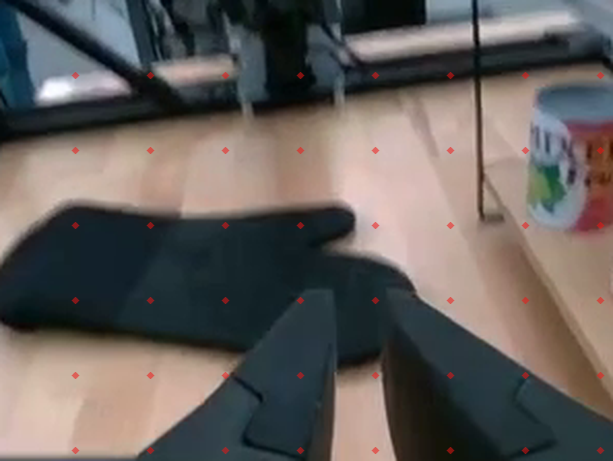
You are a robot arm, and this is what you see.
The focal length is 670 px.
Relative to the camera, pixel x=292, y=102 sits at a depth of 78cm.
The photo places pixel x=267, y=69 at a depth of 76cm.
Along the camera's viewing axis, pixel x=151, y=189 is 66cm out.
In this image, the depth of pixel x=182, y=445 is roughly 6cm.
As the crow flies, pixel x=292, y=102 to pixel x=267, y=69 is 5cm.
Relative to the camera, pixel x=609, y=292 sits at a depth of 40cm.
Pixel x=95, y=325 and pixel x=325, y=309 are 41cm apart.
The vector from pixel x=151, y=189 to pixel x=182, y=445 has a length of 62cm.
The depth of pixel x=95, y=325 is 48cm.
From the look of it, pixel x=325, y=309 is 10cm from the camera.
